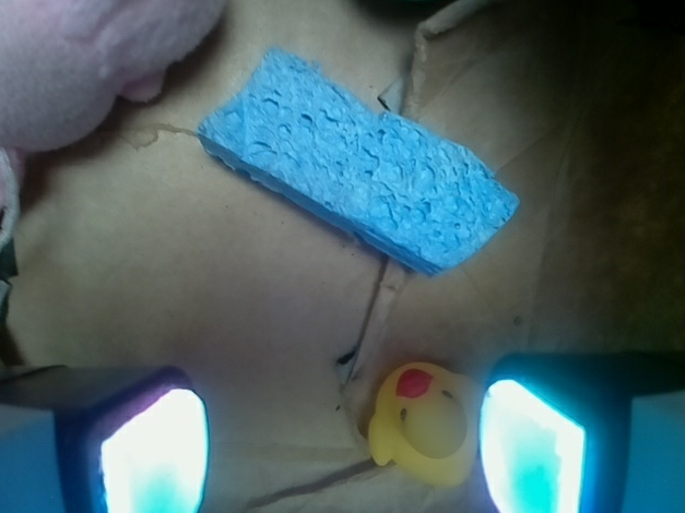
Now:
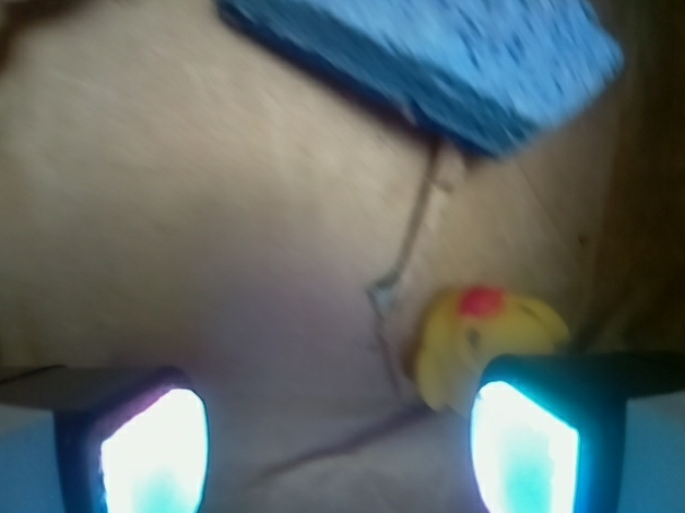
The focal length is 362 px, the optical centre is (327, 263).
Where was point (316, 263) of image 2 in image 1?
[290, 342]
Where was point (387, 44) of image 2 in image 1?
[325, 204]
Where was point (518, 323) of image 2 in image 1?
[438, 403]
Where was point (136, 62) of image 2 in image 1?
[151, 194]
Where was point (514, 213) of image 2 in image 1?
[455, 300]
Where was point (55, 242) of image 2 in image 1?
[90, 327]
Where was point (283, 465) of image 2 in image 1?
[263, 499]
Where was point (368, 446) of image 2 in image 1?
[331, 488]
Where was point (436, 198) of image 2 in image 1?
[384, 296]
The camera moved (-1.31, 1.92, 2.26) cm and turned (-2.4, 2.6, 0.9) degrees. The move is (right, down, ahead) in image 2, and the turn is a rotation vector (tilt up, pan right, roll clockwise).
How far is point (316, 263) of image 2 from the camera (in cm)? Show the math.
Same point in image 1: (290, 342)
Lens distortion: small
With the camera's turn undone = (290, 342) rotated by (2.4, -2.6, -0.9) degrees = (275, 327)
Shift in y = 327 − 263 = 64 px
Pixels from centre = 327 − 263 = 64 px
Depth = (focal length × move down − pixels from centre × move ahead) ÷ shift = (362 × 1.92 − 64 × 2.26) ÷ 64 = (695.04 − 144.64) ÷ 64 = 550.4 ÷ 64 = 8.6 cm
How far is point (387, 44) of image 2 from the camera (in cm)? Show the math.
Same point in image 1: (325, 204)
Lens distortion: too large to triangulate
Estimated depth ≈ 5.6 cm
